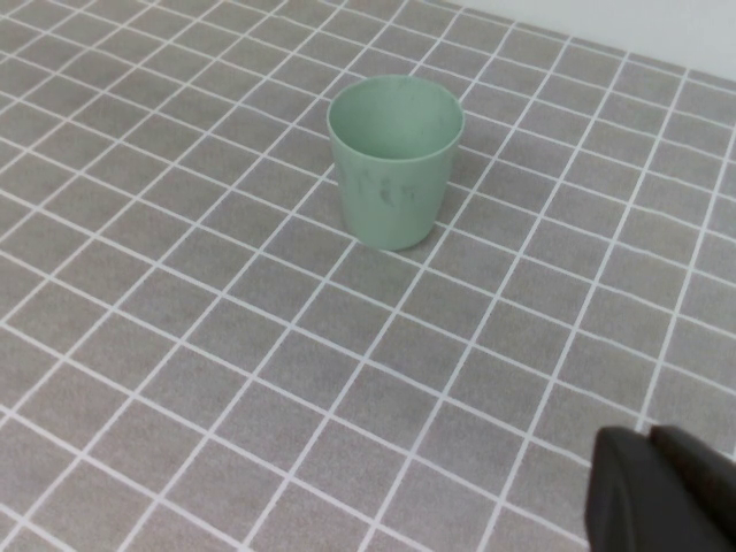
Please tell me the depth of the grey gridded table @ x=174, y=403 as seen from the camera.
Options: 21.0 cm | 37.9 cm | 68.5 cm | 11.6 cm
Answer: 37.9 cm
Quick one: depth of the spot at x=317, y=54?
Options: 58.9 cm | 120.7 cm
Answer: 58.9 cm
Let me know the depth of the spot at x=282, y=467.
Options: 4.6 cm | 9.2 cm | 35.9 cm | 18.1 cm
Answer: 35.9 cm
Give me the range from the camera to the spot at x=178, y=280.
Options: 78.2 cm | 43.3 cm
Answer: 43.3 cm
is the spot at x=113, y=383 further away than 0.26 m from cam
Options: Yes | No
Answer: Yes
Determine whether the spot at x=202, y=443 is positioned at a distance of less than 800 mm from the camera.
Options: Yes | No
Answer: Yes
